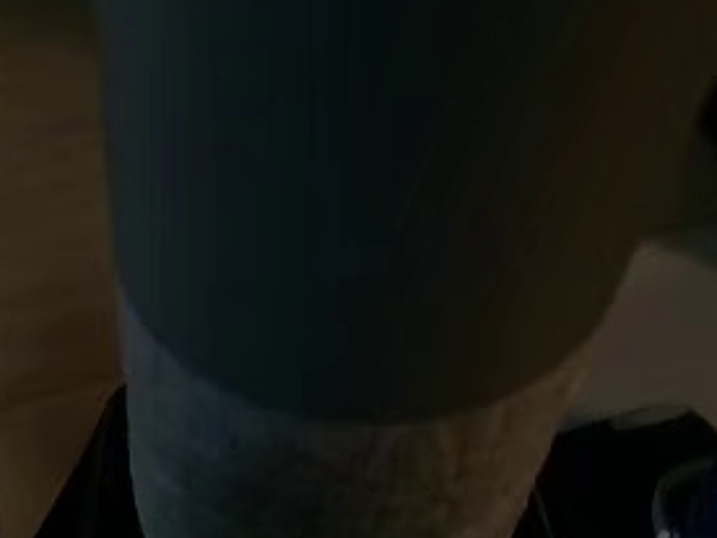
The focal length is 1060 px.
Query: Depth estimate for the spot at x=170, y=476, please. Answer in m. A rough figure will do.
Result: 0.06 metres
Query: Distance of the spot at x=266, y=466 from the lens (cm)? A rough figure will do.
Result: 6 centimetres
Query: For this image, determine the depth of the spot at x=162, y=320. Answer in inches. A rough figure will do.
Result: 2 inches
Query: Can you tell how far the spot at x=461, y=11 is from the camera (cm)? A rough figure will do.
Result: 5 centimetres
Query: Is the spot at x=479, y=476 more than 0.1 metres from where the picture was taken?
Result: No
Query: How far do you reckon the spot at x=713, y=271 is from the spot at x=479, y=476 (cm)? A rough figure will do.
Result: 89 centimetres
